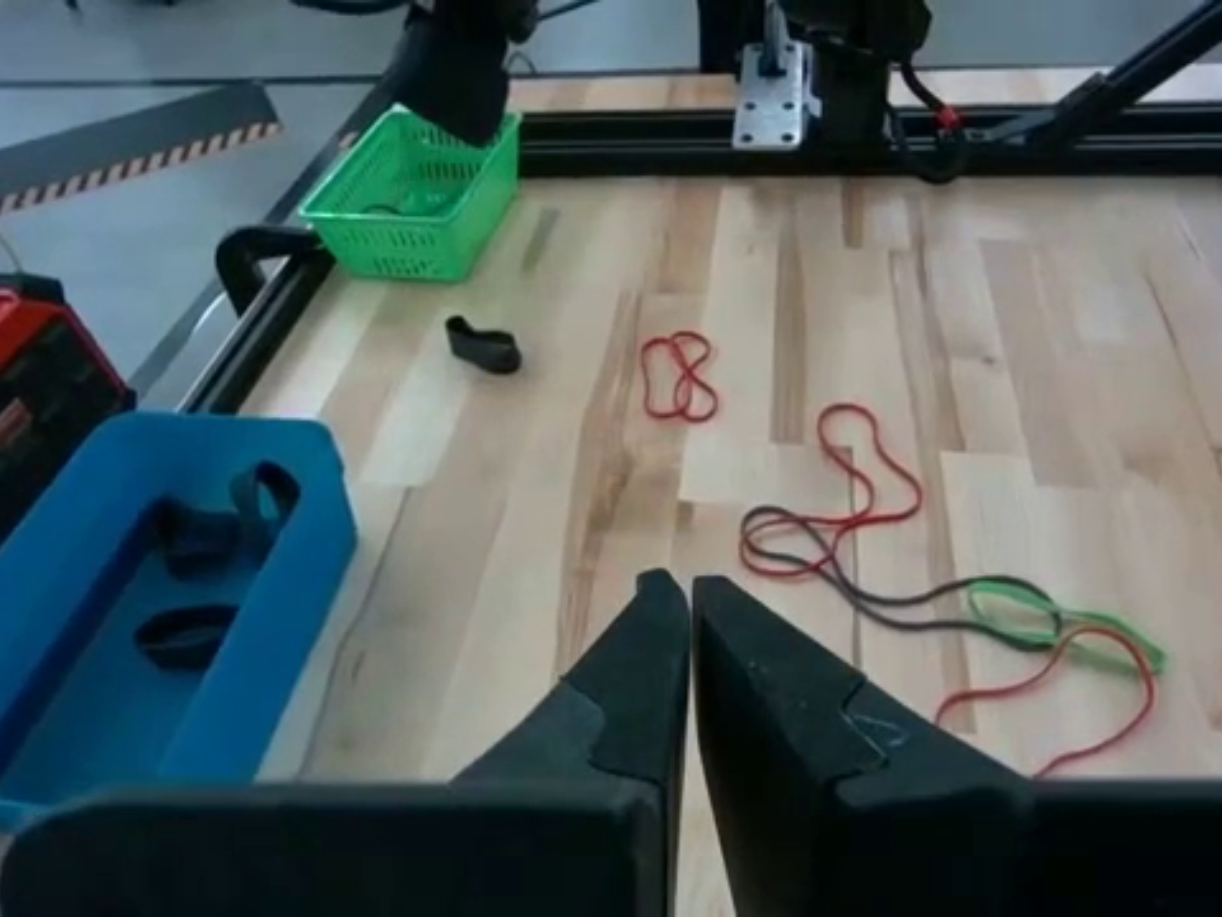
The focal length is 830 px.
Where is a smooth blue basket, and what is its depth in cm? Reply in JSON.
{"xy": [31, 714], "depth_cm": 35.9}
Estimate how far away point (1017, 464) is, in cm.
41.2
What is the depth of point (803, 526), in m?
0.399
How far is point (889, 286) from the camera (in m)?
0.518
